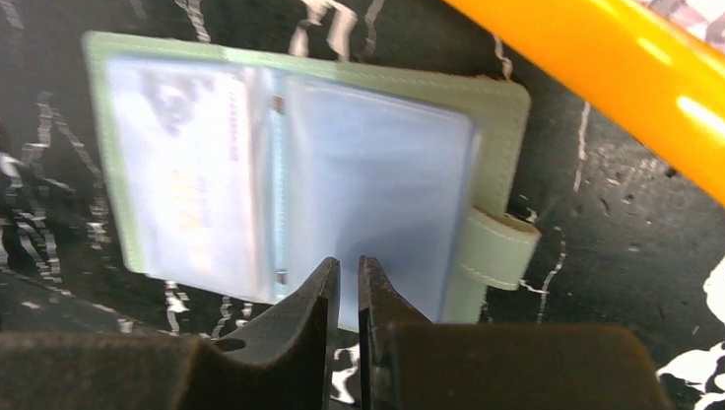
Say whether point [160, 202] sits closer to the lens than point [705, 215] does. no
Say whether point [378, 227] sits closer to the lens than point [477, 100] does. no
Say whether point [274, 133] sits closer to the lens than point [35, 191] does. yes
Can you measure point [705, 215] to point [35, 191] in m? about 0.280 m
